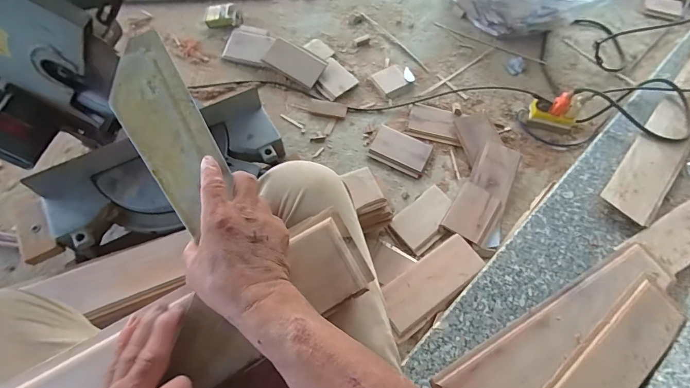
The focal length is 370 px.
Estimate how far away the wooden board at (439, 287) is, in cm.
72.3
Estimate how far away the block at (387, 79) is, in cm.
97.6
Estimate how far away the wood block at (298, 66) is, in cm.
95.9
